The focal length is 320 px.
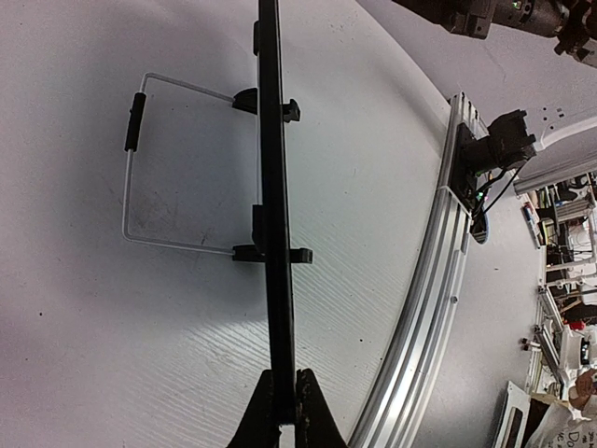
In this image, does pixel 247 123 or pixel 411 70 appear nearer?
pixel 247 123

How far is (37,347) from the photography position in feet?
0.567

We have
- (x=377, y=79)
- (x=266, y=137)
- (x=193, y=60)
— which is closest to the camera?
(x=266, y=137)

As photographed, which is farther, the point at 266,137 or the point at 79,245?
the point at 79,245

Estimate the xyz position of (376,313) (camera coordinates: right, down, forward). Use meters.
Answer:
(0.100, 0.110, 0.350)

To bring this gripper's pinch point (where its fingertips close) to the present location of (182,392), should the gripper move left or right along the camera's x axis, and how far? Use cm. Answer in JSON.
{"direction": "left", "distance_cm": 8.9}

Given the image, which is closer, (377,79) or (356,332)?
(356,332)

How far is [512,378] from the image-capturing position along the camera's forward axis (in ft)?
1.653

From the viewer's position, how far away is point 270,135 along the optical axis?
82mm

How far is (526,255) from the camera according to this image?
2.155 feet

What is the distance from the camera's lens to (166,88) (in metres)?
0.281

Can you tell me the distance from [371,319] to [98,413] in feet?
0.959

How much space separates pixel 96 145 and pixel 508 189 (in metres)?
0.837

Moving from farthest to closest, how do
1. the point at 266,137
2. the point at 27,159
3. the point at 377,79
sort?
1. the point at 377,79
2. the point at 27,159
3. the point at 266,137

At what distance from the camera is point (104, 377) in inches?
7.66

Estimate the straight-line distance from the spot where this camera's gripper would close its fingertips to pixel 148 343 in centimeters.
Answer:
17.6

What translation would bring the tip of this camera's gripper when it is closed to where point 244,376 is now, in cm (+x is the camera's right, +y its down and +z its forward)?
(-4.0, 8.7, 16.0)

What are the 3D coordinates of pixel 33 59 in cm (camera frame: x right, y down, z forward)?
(-24.9, -15.4, 21.0)

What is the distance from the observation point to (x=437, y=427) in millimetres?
351

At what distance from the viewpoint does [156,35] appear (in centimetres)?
28.7

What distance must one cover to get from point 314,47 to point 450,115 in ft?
1.175

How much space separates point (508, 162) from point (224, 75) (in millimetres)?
460

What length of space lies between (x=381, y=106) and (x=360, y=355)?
356 mm

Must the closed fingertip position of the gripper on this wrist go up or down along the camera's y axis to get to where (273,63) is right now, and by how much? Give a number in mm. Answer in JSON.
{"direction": "up", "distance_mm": 97}

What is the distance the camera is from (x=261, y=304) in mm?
280

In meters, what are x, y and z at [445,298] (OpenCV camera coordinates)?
(0.222, 0.115, 0.409)

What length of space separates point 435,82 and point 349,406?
665 mm
